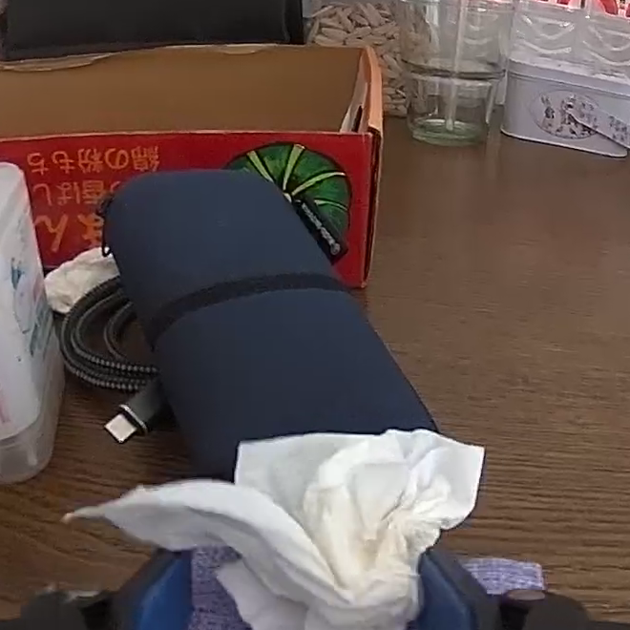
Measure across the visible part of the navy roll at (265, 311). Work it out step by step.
Physical size: about 6.4 cm
Edge pixels: (150, 358), (342, 281)
Size in pixels = sqrt((342 - 150)^2 + (358 - 281)^2) = 207 px
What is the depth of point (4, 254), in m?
0.179
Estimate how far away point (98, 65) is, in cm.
45.4
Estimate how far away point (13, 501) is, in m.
0.202
